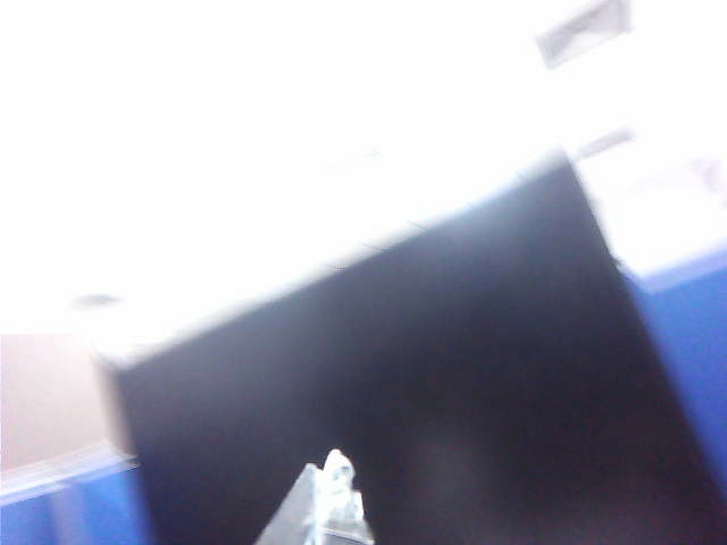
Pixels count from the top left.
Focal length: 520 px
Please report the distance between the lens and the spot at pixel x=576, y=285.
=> 442 mm
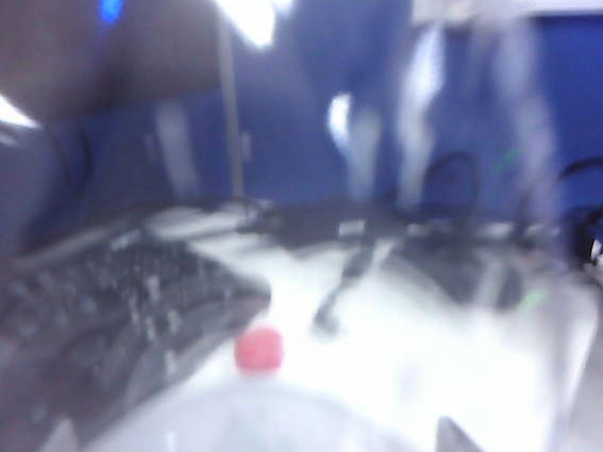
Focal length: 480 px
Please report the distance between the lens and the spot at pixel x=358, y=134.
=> 623 mm
